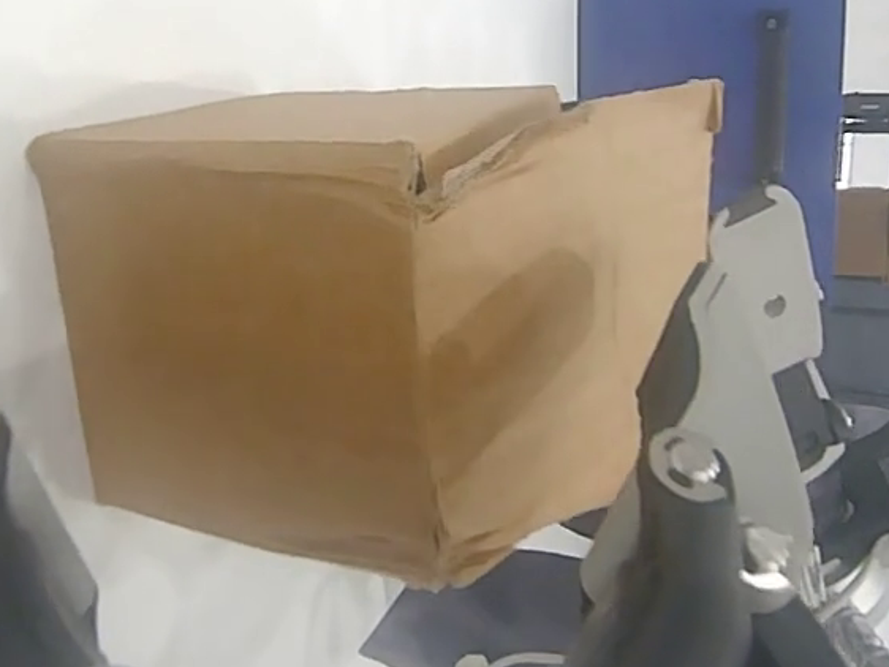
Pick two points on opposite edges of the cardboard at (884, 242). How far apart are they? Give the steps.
Actual span ≈ 8.5 cm
Edge pixels: (882, 280), (888, 191)
Span in the image = √((888 − 882)² + (280 − 191)²) = 89 px
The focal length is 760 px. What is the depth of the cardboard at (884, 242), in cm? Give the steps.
Depth = focal length × actual span ÷ span in the image = 760 × 8.5 ÷ 89 = 72.6 cm
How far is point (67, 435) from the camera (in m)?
0.16
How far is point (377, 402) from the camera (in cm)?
11.2
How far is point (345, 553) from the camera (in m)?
0.12
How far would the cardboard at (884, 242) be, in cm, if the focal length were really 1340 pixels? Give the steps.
Depth = focal length × actual span ÷ span in the image = 1340 × 8.5 ÷ 89 = 128.0 cm
